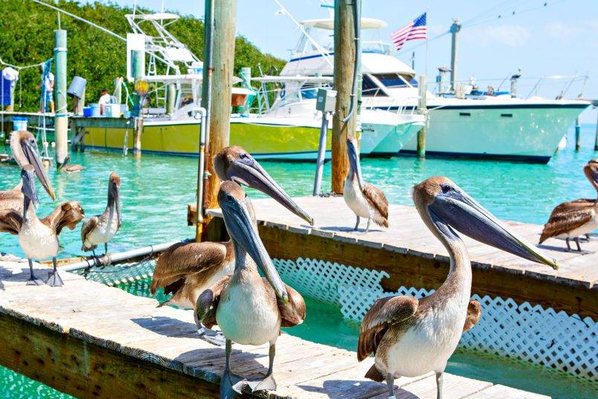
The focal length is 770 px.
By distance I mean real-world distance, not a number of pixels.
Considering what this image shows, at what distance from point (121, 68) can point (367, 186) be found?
36.9 metres

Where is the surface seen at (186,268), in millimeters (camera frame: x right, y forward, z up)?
(-695, 4713, -424)

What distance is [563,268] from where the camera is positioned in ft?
21.2

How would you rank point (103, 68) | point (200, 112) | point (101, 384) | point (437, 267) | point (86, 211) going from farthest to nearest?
point (103, 68) > point (86, 211) > point (200, 112) > point (437, 267) > point (101, 384)

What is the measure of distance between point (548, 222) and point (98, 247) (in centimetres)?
641

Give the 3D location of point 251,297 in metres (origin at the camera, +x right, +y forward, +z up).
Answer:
(-0.21, 3.40, -0.43)

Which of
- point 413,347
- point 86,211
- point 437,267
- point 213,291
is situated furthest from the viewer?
point 86,211

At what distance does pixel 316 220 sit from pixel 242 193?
5137 mm

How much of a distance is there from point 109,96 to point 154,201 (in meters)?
17.2

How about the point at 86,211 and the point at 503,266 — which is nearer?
the point at 503,266

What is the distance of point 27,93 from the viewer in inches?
1478

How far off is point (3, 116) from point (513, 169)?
19268 millimetres

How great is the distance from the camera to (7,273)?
5.82m

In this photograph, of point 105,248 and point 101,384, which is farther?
point 105,248

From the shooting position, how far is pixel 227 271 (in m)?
4.70

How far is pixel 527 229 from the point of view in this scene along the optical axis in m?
8.56

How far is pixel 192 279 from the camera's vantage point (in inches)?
188

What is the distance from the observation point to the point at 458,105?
101 feet

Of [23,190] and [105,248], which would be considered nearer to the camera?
[23,190]

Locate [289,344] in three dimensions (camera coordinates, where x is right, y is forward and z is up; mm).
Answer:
(-54, 4431, -841)

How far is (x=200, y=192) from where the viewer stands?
8.36 m

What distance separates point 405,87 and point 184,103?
920 centimetres

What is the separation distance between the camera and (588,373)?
6.29m
